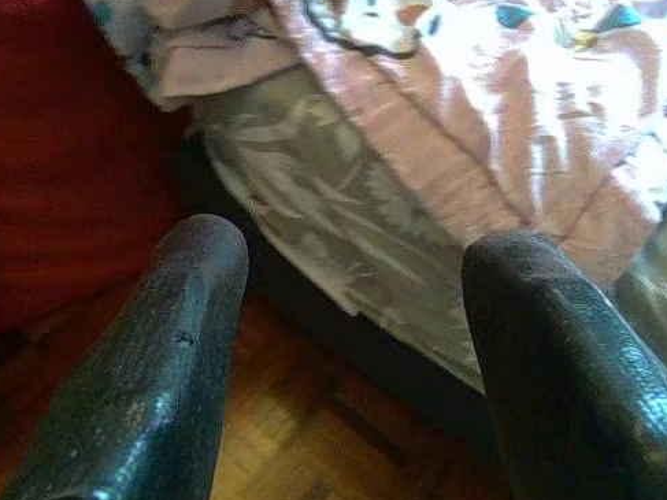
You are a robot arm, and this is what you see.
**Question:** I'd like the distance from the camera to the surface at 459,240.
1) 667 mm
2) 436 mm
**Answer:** 2

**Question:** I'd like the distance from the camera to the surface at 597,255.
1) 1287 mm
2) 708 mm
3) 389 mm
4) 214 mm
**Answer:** 3

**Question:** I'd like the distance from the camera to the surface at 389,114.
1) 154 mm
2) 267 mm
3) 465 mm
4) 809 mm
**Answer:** 3

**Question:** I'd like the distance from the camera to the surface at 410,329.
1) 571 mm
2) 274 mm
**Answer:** 1

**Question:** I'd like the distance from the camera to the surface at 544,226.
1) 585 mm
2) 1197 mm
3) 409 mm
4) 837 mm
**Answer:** 3

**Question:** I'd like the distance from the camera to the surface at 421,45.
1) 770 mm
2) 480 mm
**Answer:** 2

